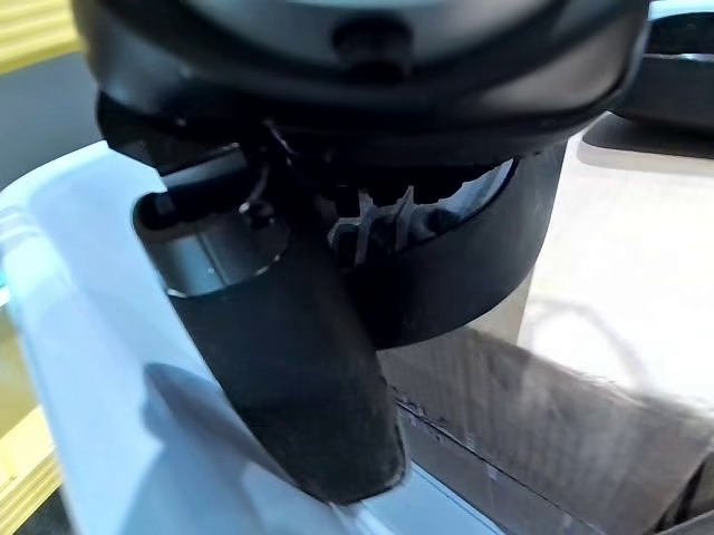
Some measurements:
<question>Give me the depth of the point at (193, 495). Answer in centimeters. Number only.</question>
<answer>7.5</answer>
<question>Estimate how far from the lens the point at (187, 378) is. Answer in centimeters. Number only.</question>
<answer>10.6</answer>
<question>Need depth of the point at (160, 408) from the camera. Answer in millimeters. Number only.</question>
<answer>87</answer>
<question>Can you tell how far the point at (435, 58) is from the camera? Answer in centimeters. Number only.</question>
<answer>4.5</answer>
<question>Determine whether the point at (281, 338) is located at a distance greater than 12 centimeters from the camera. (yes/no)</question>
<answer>No</answer>
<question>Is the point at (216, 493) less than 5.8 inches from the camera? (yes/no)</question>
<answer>Yes</answer>
